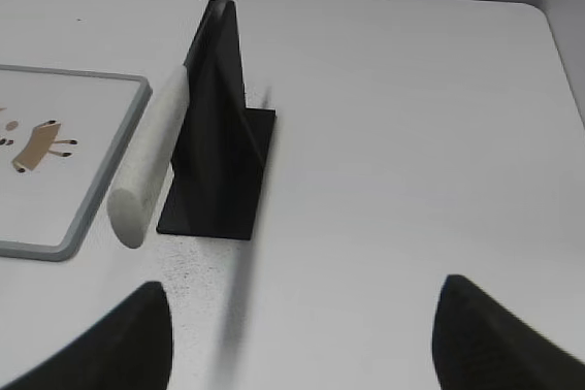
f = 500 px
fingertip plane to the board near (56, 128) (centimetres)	37.2
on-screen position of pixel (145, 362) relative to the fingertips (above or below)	below
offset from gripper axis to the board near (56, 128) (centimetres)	left: 22.6, then down: 5.2
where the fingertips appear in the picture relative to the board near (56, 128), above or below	below
